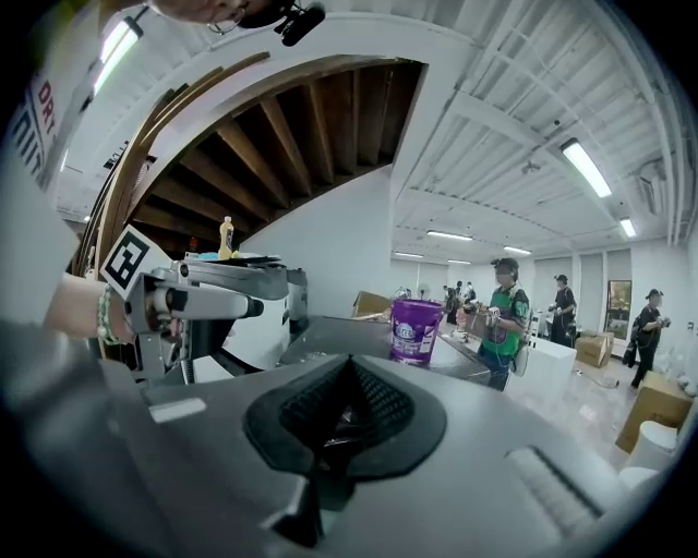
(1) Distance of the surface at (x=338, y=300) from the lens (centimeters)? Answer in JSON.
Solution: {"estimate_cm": 173.9}
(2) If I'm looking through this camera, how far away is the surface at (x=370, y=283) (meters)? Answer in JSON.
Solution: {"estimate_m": 1.762}
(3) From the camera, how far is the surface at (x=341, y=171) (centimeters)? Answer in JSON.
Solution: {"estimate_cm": 167.1}
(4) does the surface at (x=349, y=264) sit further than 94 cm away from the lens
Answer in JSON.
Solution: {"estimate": true}
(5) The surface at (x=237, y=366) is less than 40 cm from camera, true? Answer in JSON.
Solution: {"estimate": false}
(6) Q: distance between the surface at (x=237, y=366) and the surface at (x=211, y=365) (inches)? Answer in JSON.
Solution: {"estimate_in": 3.9}
